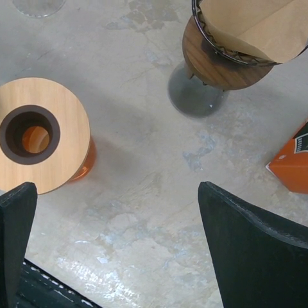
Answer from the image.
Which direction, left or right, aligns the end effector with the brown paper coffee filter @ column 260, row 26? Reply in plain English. Compared with the jaws, the brown paper coffee filter @ column 260, row 26 is off to the right.
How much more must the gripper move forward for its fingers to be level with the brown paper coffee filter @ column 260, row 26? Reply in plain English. The along-axis distance from the fingertips to the brown paper coffee filter @ column 260, row 26 works out to 12.6 cm.
